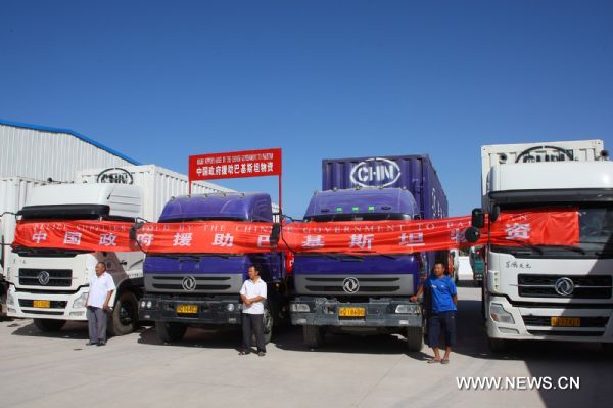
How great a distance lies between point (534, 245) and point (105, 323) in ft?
26.2

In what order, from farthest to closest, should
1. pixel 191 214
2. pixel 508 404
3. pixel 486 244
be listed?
pixel 191 214 → pixel 486 244 → pixel 508 404

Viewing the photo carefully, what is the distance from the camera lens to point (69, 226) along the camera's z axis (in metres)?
11.0

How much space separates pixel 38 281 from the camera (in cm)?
1102

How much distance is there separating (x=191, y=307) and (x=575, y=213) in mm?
6639

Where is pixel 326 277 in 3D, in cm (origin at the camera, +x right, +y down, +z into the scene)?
(34, 125, 912)

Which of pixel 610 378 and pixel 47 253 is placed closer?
pixel 610 378

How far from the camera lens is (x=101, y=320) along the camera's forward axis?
34.3 ft

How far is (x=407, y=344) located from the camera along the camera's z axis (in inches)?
400

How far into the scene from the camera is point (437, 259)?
13602 millimetres

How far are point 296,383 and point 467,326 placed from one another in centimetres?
680

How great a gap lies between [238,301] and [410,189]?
15.2ft

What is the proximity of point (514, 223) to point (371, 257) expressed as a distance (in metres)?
2.38

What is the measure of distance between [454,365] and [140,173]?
8.58m

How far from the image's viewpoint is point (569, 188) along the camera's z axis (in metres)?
8.65

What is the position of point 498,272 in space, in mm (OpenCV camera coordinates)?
(3051, 1090, 8547)

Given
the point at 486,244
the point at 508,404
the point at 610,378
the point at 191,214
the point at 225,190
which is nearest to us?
the point at 508,404

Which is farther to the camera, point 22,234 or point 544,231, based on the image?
point 22,234

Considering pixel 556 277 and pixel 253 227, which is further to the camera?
pixel 253 227

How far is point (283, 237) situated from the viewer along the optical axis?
9.69 metres

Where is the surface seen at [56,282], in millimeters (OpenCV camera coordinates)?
(-5084, 1601, 10922)

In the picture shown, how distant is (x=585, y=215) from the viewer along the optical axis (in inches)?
332

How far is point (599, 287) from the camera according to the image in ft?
26.5
